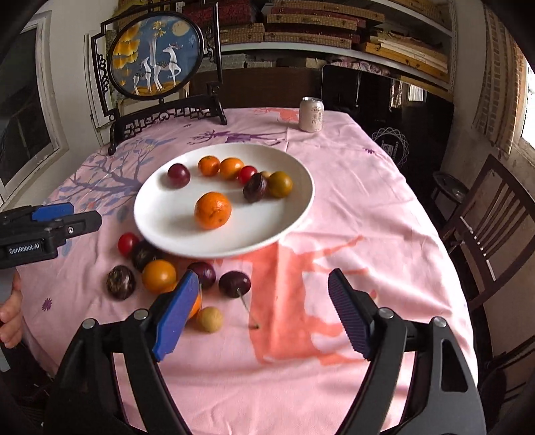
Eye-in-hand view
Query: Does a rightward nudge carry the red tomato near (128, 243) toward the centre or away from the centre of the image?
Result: toward the centre
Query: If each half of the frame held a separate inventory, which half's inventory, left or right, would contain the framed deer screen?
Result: left
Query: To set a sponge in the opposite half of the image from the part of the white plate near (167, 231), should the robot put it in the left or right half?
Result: right
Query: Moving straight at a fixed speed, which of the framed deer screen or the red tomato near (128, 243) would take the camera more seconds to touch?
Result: the framed deer screen
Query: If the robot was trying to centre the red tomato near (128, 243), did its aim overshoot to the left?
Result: no
